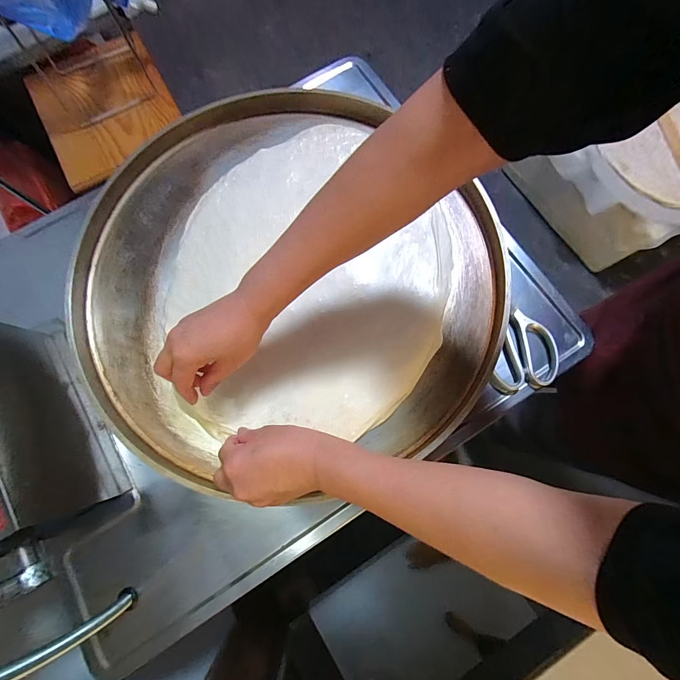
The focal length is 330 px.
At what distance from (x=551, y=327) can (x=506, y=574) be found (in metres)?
0.368

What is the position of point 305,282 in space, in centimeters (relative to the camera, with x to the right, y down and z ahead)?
(-3.2, -5.4, 30.5)

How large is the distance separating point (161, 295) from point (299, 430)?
11.39 inches

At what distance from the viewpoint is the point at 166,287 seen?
45.6cm

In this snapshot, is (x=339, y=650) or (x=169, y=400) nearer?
(x=169, y=400)

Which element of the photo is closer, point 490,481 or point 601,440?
point 490,481

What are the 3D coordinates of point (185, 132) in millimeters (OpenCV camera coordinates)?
(-234, -315, 500)

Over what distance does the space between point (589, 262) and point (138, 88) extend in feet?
5.454

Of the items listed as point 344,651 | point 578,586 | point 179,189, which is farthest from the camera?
point 344,651

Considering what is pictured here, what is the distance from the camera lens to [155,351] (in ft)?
1.449

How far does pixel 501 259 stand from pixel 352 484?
35.3cm

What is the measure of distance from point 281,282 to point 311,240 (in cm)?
4.6

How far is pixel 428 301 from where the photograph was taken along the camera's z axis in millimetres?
434

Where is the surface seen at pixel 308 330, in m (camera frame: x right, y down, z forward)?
(-0.041, -0.013, 0.431)

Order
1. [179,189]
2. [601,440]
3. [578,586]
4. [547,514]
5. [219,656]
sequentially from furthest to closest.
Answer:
[219,656], [601,440], [179,189], [547,514], [578,586]

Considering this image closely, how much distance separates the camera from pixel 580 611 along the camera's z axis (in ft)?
0.648

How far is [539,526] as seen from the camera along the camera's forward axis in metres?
0.216

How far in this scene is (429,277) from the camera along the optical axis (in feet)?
1.420

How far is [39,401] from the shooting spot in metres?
0.424

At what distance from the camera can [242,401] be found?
412 mm

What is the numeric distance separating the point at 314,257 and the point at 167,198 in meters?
0.344

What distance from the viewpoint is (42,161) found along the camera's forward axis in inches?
43.37

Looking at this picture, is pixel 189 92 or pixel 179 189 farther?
pixel 189 92
